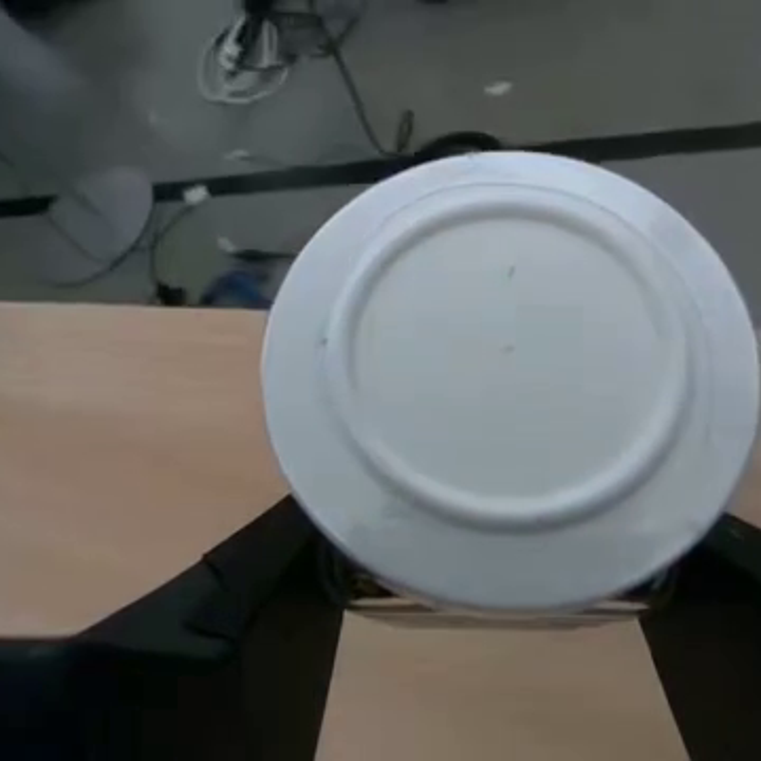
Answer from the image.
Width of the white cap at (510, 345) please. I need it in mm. roughly 45 millimeters
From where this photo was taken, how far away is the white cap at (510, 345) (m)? roughly 0.061 meters
